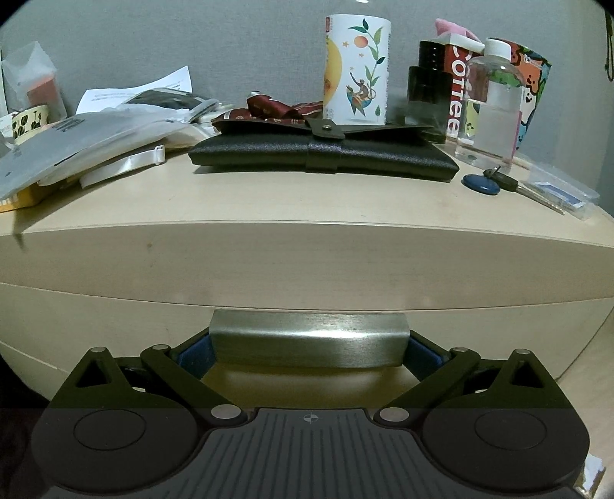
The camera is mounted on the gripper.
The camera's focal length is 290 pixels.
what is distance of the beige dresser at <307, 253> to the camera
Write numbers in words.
twelve centimetres

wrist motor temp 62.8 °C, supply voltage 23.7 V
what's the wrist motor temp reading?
The wrist motor temperature is 62.8 °C.

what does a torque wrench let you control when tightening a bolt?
The tightening torque

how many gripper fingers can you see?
Two gripper fingers are visible.

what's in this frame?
A gripper is at the metal handle of a beige piece of furniture, with a black leather-look pouch, bottles, plastic bags and other small items on top.

